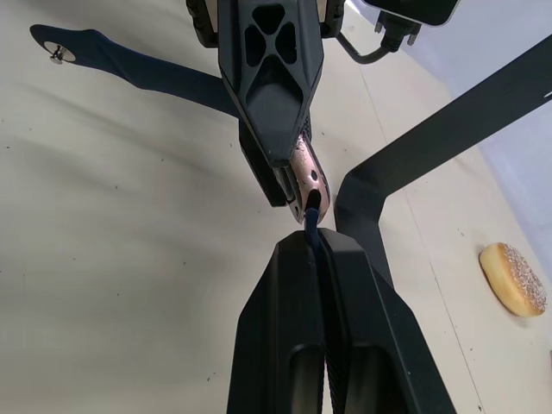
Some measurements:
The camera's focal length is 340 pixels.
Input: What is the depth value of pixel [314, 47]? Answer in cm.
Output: 8.8 centimetres
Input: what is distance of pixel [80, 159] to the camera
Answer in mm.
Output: 156 millimetres
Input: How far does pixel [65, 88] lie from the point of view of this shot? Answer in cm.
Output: 17.0 centimetres
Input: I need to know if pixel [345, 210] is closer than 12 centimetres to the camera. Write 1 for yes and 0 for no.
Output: 0
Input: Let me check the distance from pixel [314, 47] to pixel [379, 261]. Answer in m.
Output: 0.217 metres
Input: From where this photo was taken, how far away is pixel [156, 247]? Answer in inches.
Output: 6.2 inches
